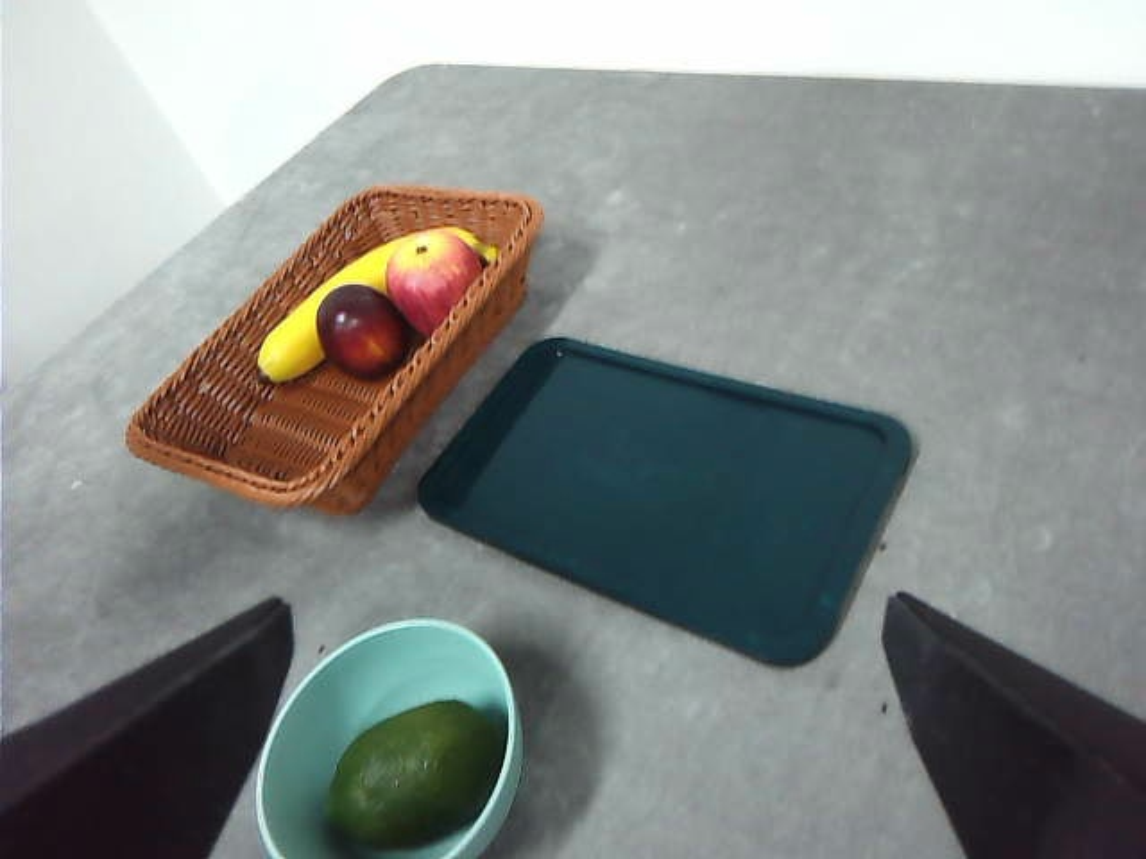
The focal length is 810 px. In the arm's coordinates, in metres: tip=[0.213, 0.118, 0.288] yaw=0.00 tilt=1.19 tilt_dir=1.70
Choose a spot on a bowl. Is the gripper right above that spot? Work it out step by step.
Bowl: at (400, 666)
Where the gripper would land: below the image
Gap right in the image ≈ -0.166 m
Gap up in the image ≈ 0.138 m
Image right, in the arm's axes = (cos(yaw), sin(yaw)) = (cos(0.00), sin(0.00)) = (1.000, 0.000)
Image up, in the arm's axes = (-sin(yaw), cos(yaw)) = (0.000, 1.000)
Move = gap right · image right + gap up · image up = -0.166 · (1.000, 0.000) + 0.138 · (0.000, 1.000) = (-0.166, 0.138) m
Target = tip + move = (0.213, 0.118) + (-0.166, 0.138) = (0.047, 0.256) m
Length of the move = √((-0.166)² + 0.138²) = 0.216 m
Lined up (within 0.02 m)? 0.216 ≥ 0.02, so no
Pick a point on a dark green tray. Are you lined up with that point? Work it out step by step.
Dark green tray: at (713, 501)
Where the gripper would land: below the image
Gap right in the image ≈ -0.003 m
Gap up in the image ≈ 0.227 m
Image right, in the arm's axes = (cos(yaw), sin(yaw)) = (cos(0.00), sin(0.00)) = (1.000, 0.000)
Image up, in the arm's axes = (-sin(yaw), cos(yaw)) = (0.000, 1.000)
Move = gap right · image right + gap up · image up = -0.003 · (1.000, 0.000) + 0.227 · (0.000, 1.000) = (-0.003, 0.227) m
Target = tip + move = (0.213, 0.118) + (-0.003, 0.227) = (0.210, 0.345) m
Length of the move = √((-0.003)² + 0.227²) = 0.227 m
Lined up (within 0.02 m)? 0.227 ≥ 0.02, so no
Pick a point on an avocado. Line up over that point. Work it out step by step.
Avocado: at (416, 777)
Where the gripper would land: below the image
Gap right in the image ≈ -0.141 m
Gap up in the image ≈ 0.075 m
Image right, in the arm's axes = (cos(yaw), sin(yaw)) = (cos(0.00), sin(0.00)) = (1.000, 0.000)
Image up, in the arm's axes = (-sin(yaw), cos(yaw)) = (0.000, 1.000)
Move = gap right · image right + gap up · image up = -0.141 · (1.000, 0.000) + 0.075 · (0.000, 1.000) = (-0.141, 0.075) m
Target = tip + move = (0.213, 0.118) + (-0.141, 0.075) = (0.072, 0.193) m
Length of the move = √((-0.141)² + 0.075²) = 0.160 m
Lined up already (within 0.02 m)? 0.160 ≥ 0.02, so no
